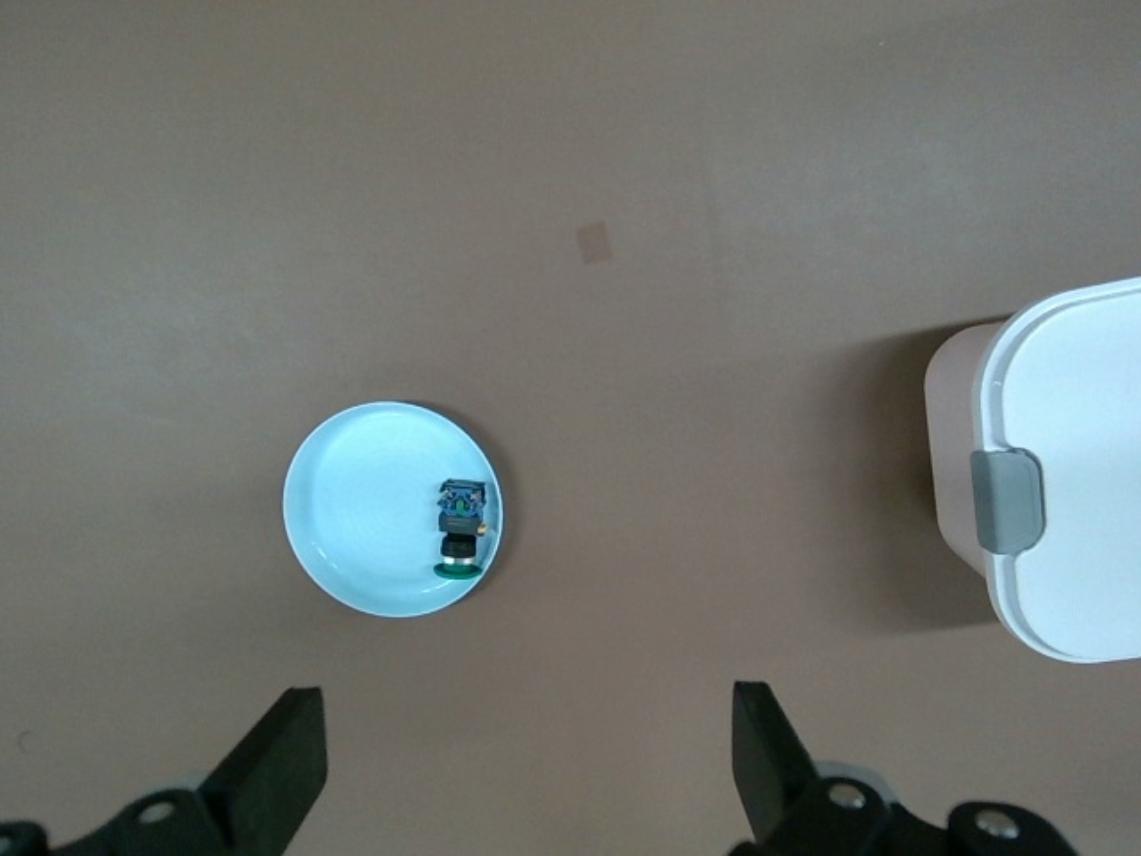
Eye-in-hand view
the light blue plate width across (mm) = 186
